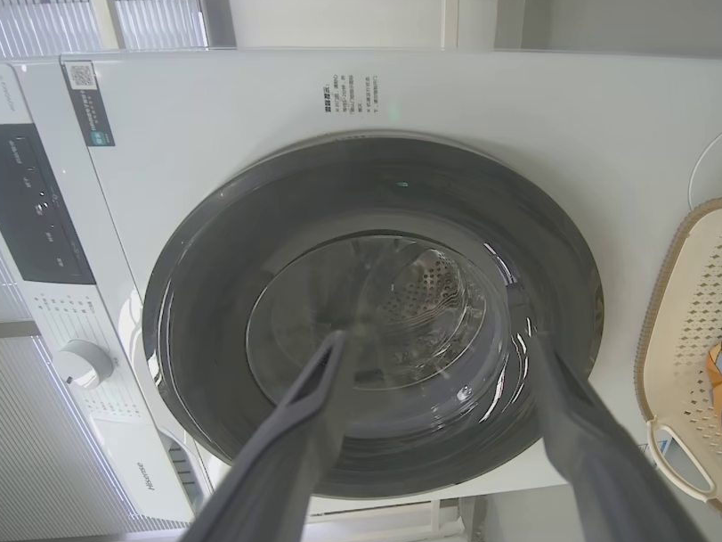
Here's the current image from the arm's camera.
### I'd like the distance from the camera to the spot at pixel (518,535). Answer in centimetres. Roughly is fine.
Around 143 centimetres

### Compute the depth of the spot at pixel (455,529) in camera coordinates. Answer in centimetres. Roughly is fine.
Around 212 centimetres

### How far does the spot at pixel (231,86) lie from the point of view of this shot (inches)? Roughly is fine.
Around 15 inches

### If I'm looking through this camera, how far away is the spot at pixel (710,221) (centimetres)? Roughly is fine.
Around 40 centimetres

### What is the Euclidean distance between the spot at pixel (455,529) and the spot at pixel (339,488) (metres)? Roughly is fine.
Around 1.95 metres

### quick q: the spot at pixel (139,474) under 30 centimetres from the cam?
Nope

